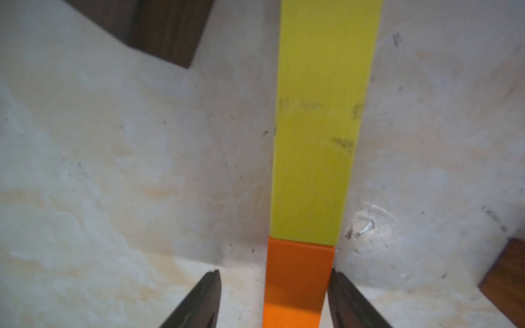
To be aimed dead at the flat orange wooden bar at pixel x=298, y=273, I should move in my camera view up.
For alignment with the flat orange wooden bar at pixel x=298, y=273, the direction of travel is right.
